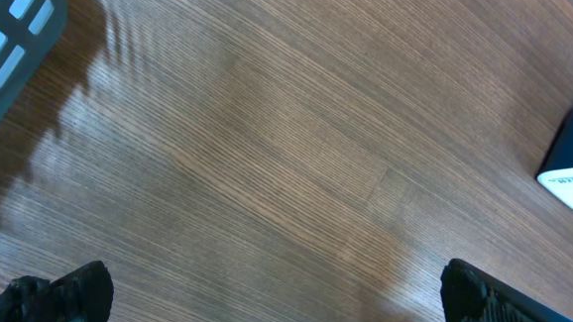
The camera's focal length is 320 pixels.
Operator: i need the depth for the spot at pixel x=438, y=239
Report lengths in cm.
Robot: about 31.2 centimetres
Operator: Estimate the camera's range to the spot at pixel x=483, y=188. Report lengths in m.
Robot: about 0.328 metres
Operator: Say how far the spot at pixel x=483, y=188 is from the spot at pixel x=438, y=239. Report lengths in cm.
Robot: about 7.3 centimetres
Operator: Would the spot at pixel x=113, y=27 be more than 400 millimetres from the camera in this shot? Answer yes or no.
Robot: no
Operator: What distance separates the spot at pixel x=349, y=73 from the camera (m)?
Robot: about 0.289 metres
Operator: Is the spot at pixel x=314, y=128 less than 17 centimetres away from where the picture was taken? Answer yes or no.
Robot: no
